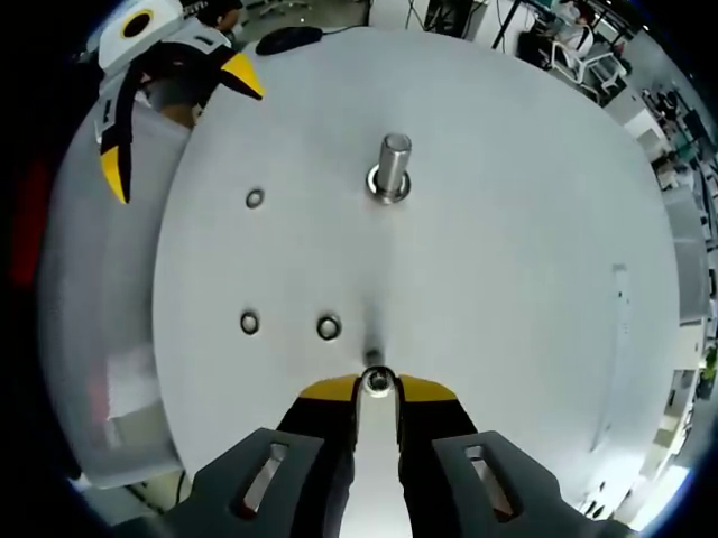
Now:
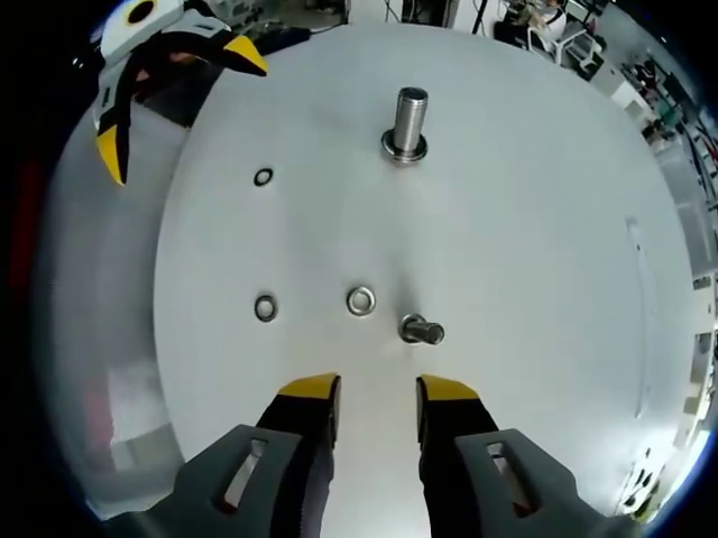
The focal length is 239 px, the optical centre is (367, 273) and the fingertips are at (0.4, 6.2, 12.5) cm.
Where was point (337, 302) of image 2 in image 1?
[309, 326]
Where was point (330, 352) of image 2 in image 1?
[301, 368]
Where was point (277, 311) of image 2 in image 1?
[259, 326]
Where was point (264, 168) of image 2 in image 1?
[255, 190]
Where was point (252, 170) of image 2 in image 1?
[245, 191]
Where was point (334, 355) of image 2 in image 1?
[305, 372]
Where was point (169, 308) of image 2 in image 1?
[165, 310]
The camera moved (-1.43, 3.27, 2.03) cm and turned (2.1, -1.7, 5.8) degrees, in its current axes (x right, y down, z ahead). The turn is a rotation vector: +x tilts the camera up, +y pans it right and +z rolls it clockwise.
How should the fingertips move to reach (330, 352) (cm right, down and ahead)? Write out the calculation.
In image 1: (301, 368)
Lens distortion: too large to triangulate
Depth by eye ≈ 15.1 cm
Right of the camera ≈ -2.5 cm
Down from the camera ≈ 5.3 cm
Offset = (right, down, depth) - fingertips = (-2.5, 5.3, 15.1) - (0.4, 6.2, 12.5) = (-2.9, -0.9, 2.6) cm
Between the fingers? no
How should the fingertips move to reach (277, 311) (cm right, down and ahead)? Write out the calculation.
In image 1: (259, 326)
Lens distortion: too large to triangulate
Depth by eye ≈ 15.7 cm
Right of the camera ≈ -6.3 cm
Down from the camera ≈ 2.7 cm
Offset = (right, down, depth) - fingertips = (-6.3, 2.7, 15.7) - (0.4, 6.2, 12.5) = (-6.7, -3.5, 3.2) cm
Between the fingers? no
